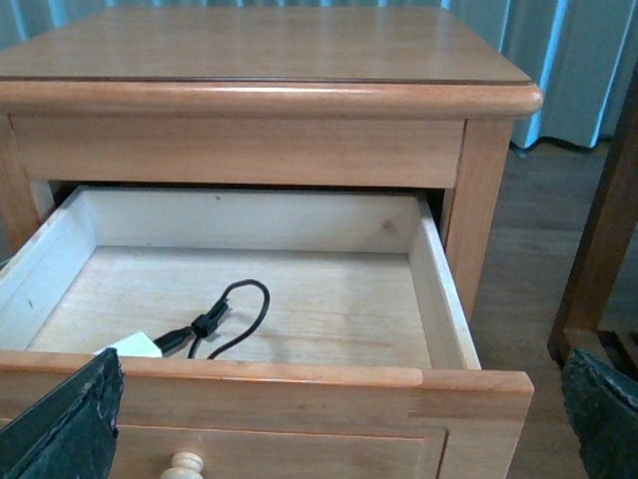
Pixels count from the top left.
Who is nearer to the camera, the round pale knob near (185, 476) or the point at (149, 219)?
the round pale knob near (185, 476)
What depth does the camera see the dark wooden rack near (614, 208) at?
about 28.1 inches
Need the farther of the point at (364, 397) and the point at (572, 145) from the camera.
the point at (572, 145)
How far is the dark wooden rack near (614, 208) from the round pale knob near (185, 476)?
about 25.3 inches
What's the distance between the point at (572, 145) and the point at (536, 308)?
about 32.6 inches
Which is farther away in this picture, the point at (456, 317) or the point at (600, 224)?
the point at (600, 224)
